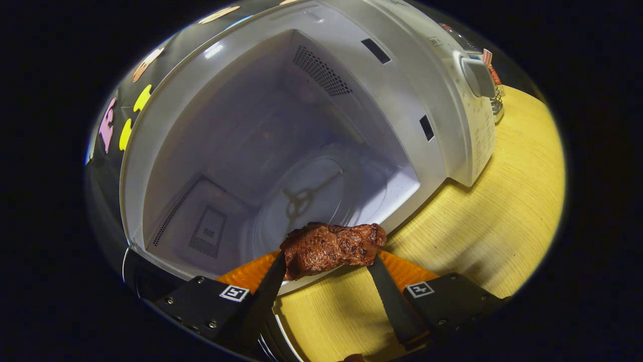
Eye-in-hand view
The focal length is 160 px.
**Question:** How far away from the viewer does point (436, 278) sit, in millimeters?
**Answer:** approximately 66 mm

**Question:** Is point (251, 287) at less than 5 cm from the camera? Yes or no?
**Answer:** no

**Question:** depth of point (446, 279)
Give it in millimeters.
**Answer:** approximately 62 mm

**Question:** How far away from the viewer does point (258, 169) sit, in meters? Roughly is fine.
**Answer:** approximately 0.28 m

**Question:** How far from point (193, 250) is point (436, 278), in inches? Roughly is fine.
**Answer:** approximately 10 in

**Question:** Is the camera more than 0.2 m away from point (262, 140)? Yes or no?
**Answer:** yes

